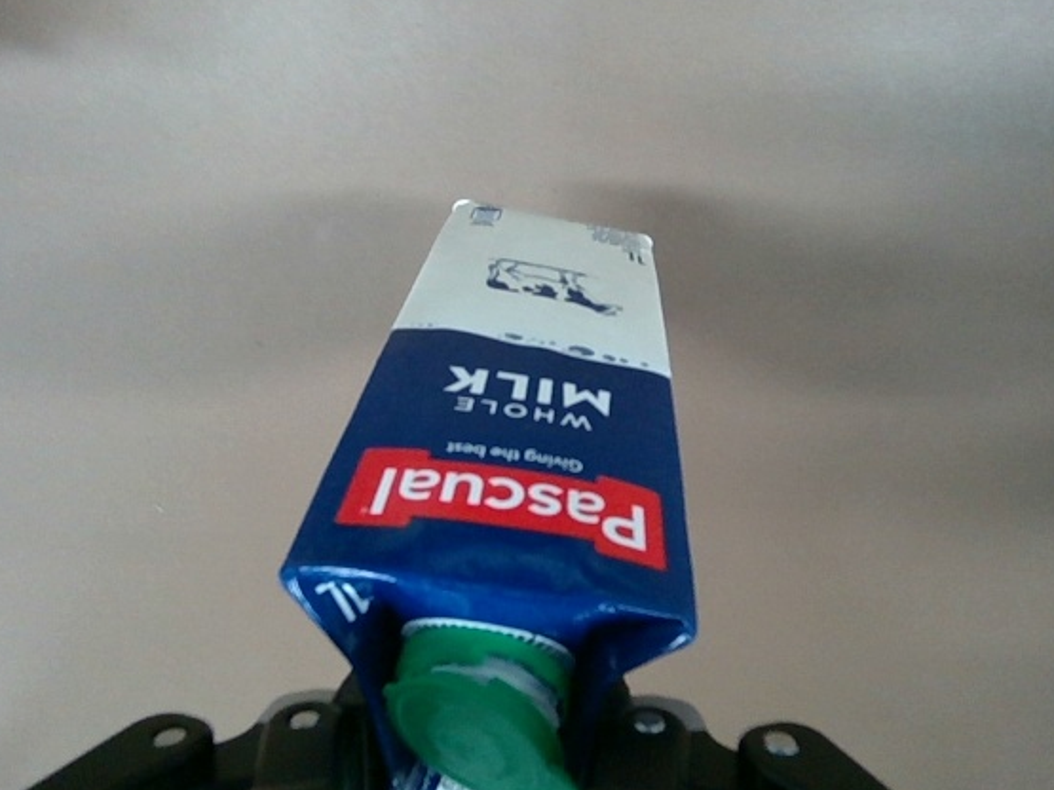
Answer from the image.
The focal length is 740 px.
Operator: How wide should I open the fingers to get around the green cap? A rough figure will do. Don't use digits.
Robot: twenty-seven millimetres
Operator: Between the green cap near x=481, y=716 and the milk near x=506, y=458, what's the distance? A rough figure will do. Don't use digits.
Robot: forty-one millimetres
